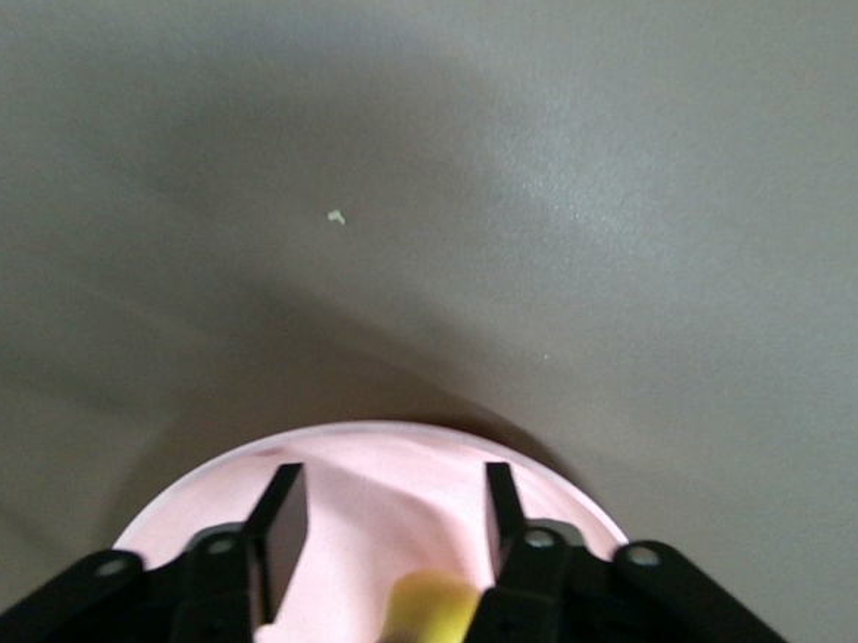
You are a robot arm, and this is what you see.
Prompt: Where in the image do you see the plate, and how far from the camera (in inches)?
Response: [547, 491], 7 inches

